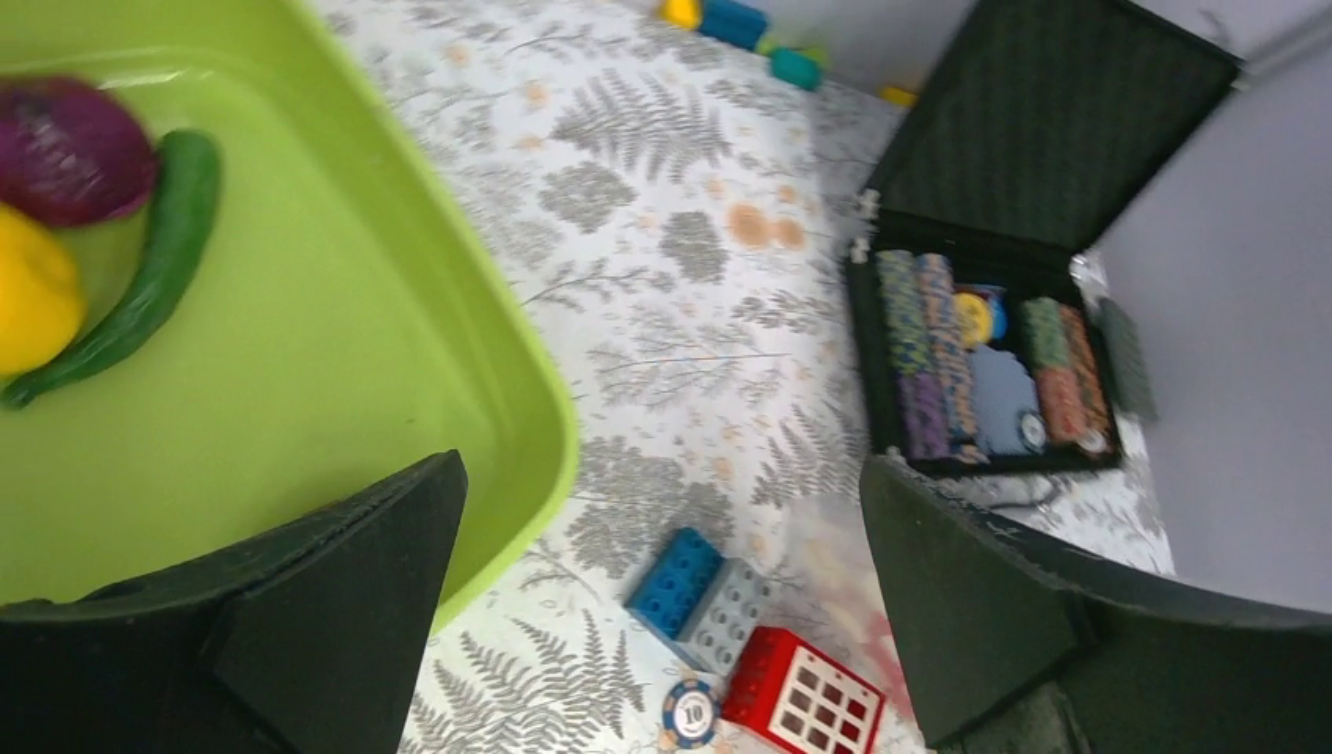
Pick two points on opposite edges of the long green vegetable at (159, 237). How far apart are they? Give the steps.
Actual span ~ 13.7 cm
Endpoints: (68, 383), (217, 146)
Span in the image = sqrt((217 - 68)**2 + (383 - 146)**2) = 280 px
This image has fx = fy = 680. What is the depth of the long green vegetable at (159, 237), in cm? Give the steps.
Depth = focal length * actual span / span in the image = 680 * 13.7 / 280 = 33.3 cm
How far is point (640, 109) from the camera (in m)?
0.530
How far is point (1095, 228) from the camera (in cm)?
66.8
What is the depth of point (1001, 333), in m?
0.631
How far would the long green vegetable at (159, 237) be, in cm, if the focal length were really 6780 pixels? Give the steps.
Depth = focal length * actual span / span in the image = 6780 * 13.7 / 280 = 331.7 cm
